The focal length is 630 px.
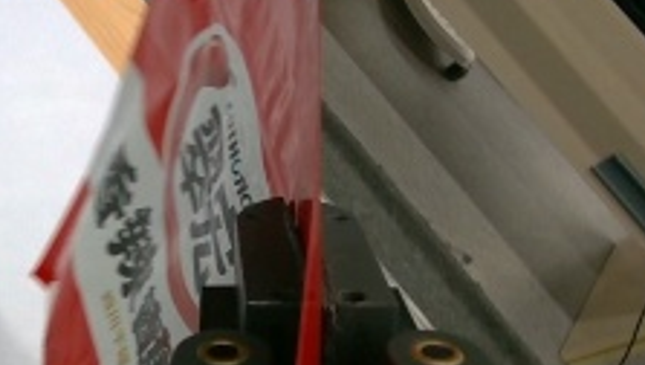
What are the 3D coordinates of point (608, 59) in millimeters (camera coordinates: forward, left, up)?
(1252, -521, 225)

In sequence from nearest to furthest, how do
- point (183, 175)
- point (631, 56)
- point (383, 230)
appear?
1. point (183, 175)
2. point (631, 56)
3. point (383, 230)

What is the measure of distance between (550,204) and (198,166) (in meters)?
1.848

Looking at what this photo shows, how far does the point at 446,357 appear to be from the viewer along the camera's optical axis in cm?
7.3

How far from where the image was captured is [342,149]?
1.498 metres

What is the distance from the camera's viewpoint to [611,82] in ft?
4.155

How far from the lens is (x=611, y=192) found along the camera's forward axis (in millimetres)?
1350

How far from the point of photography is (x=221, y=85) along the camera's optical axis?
0.425 ft

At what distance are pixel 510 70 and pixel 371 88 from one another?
40.9 centimetres

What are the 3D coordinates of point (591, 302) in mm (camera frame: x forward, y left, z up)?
(1703, -680, -311)

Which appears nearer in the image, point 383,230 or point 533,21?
point 533,21

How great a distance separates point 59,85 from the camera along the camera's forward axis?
0.401 metres

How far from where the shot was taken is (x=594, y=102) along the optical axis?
1297 mm

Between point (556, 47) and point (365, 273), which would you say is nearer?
point (365, 273)

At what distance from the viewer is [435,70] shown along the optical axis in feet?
6.186

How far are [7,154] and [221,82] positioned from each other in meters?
0.281

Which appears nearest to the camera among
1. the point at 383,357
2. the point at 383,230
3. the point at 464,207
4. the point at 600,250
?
the point at 383,357

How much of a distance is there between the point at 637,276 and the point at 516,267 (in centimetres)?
30.1

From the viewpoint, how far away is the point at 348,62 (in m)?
1.683

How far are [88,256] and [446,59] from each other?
1.863m

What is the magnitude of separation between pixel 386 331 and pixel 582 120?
4.413 feet

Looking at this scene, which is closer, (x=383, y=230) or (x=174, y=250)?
(x=174, y=250)

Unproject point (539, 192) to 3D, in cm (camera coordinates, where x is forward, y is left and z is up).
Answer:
(186.7, -60.0, -3.2)
